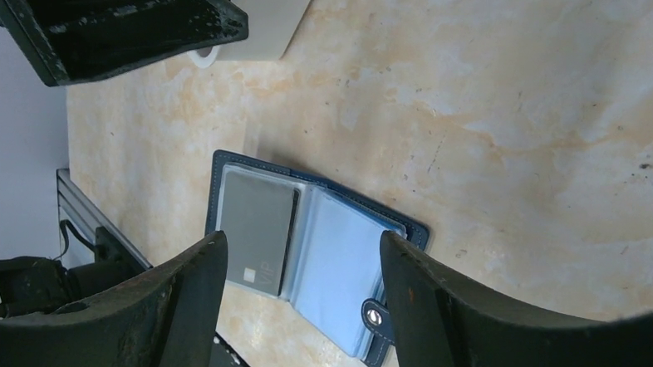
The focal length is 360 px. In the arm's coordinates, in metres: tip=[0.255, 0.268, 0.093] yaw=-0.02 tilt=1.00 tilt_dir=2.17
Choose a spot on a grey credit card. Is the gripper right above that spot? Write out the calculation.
Grey credit card: at (257, 208)
Going straight down, the gripper lands at: (394, 213)
Gap right in the picture ≈ -0.093 m
Gap up in the picture ≈ -0.005 m
Picture right, in the arm's axes = (cos(yaw), sin(yaw)) = (cos(-0.02), sin(-0.02)) = (1.000, -0.020)
Picture up, in the arm's axes = (-sin(yaw), cos(yaw)) = (0.020, 1.000)
Move = gap right · picture right + gap up · picture up = -0.093 · (1.000, -0.020) + (-0.005) · (0.020, 1.000) = (-0.093, -0.003) m
Goal = tip + move = (0.255, 0.268) + (-0.093, -0.003) = (0.162, 0.265) m
Distance to move = √((-0.093)² + (-0.003)²) = 0.093 m
Lined up (within 0.02 m)? 0.093 ≥ 0.02, so no
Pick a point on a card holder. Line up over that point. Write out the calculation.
Card holder: at (297, 206)
Going straight down, the gripper lands at: (394, 213)
Gap right in the picture ≈ -0.068 m
Gap up in the picture ≈ -0.002 m
Picture right, in the arm's axes = (cos(yaw), sin(yaw)) = (cos(-0.02), sin(-0.02)) = (1.000, -0.020)
Picture up, in the arm's axes = (-sin(yaw), cos(yaw)) = (0.020, 1.000)
Move = gap right · picture right + gap up · picture up = -0.068 · (1.000, -0.020) + (-0.002) · (0.020, 1.000) = (-0.068, -0.001) m
Goal = tip + move = (0.255, 0.268) + (-0.068, -0.001) = (0.187, 0.267) m
Distance to move = √((-0.068)² + (-0.001)²) = 0.068 m
Lined up before moving (within 0.02 m)? 0.068 ≥ 0.02, so no
